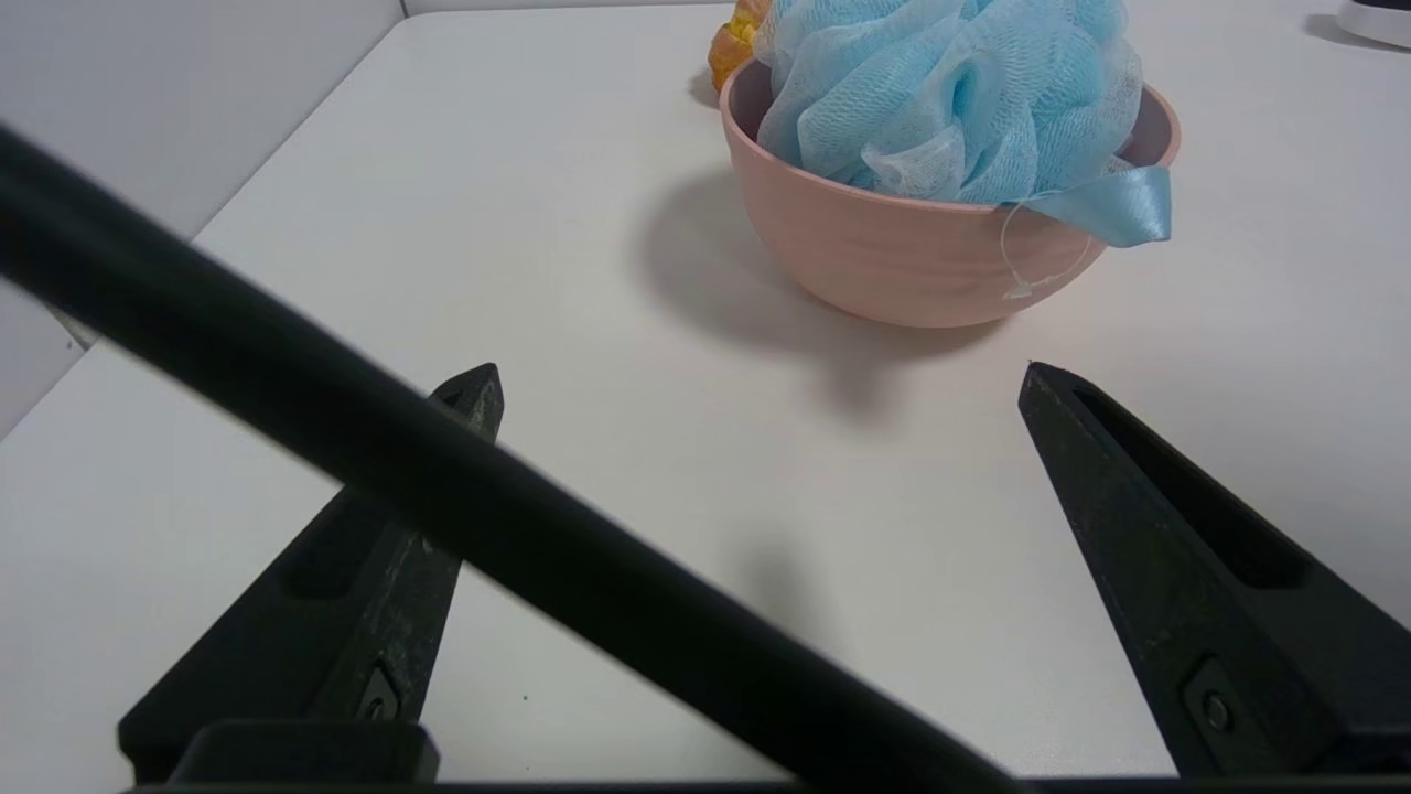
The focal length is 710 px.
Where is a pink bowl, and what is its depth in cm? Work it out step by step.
Pixel: (898, 257)
Edge pixels: (730, 149), (1029, 305)
Span in the image = √((1029 - 730)² + (305 - 149)²) = 337 px
Actual span ≈ 10.6 cm
Depth = focal length · actual span / span in the image = 710 · 10.6 / 337 = 22.3 cm
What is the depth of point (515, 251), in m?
0.318
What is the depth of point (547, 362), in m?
0.266
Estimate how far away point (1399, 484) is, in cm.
21.5
